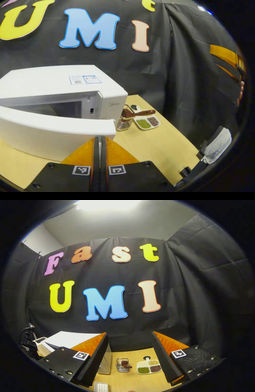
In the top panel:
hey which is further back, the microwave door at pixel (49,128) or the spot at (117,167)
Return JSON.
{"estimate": "microwave door at pixel (49,128)"}

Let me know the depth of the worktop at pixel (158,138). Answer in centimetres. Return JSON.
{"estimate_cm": 49.9}

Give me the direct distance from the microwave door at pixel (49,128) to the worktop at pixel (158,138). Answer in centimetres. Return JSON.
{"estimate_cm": 53.4}

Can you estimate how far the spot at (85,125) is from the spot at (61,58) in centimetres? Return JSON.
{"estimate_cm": 50.5}

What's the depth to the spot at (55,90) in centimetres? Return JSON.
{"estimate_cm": 19.9}

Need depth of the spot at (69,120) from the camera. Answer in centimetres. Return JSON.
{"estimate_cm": 13.3}

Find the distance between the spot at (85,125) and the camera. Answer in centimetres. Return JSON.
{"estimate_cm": 13.8}

